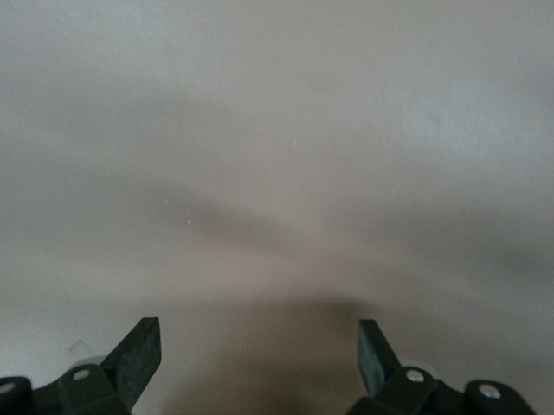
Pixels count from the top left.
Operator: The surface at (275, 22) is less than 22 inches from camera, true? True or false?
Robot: true
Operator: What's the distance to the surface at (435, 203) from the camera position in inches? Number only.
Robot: 10.6
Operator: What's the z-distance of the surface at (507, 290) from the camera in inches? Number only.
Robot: 11.3
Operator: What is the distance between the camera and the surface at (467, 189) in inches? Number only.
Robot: 10.5
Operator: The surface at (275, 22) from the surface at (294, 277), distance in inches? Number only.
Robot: 8.0
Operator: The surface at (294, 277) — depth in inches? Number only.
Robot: 11.5
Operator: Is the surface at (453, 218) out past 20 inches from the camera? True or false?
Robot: false
